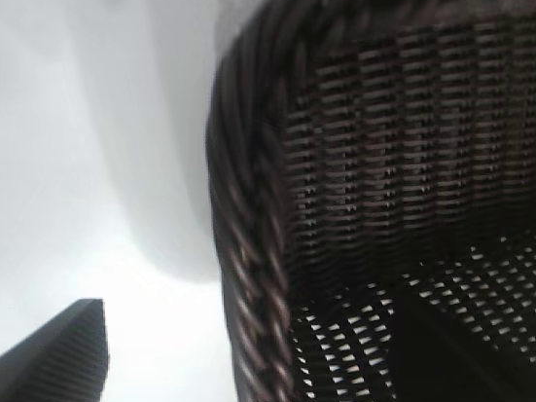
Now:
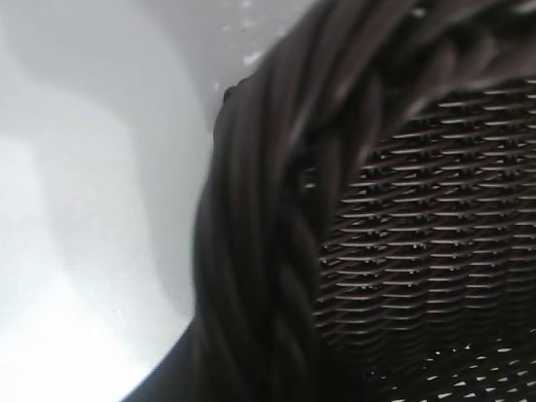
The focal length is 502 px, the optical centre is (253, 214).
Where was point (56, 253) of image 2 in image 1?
[99, 190]
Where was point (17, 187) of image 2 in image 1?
[67, 136]
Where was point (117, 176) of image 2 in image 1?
[145, 126]
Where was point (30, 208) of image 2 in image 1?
[78, 153]
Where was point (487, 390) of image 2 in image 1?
[456, 302]
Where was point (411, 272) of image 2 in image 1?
[390, 203]
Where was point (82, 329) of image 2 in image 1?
[120, 254]
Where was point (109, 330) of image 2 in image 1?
[142, 255]
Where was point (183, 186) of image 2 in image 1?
[198, 134]
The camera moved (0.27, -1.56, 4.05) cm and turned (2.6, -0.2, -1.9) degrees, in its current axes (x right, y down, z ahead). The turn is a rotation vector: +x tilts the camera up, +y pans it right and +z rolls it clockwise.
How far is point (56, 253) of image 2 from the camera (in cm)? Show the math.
Match in image 1: (99, 190)
Lens distortion: small
With the camera's turn undone = (99, 190) rotated by (-2.6, 0.2, 1.9) degrees = (102, 208)
Shift in x = 102 − 56 = 46 px
Pixels from centre = 102 − 253 = -151 px
Depth = (focal length × move right − pixels from centre × move ahead) ÷ shift = (502 × 0.27 − (-151) × 4.05) ÷ 46 = (135.54 − (-611.55)) ÷ 46 = 747.09 ÷ 46 = 16.2 cm
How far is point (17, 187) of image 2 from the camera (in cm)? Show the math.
Match in image 1: (67, 136)
Lens distortion: small
With the camera's turn undone = (67, 136) rotated by (-2.6, 0.2, 1.9) degrees = (72, 153)
Shift in x = 72 − 17 = 55 px
Pixels from centre = 72 − 253 = -181 px
Depth = (focal length × move right − pixels from centre × move ahead) ÷ shift = (502 × 0.27 − (-181) × 4.05) ÷ 55 = (135.54 − (-733.05)) ÷ 55 = 868.59 ÷ 55 = 15.8 cm
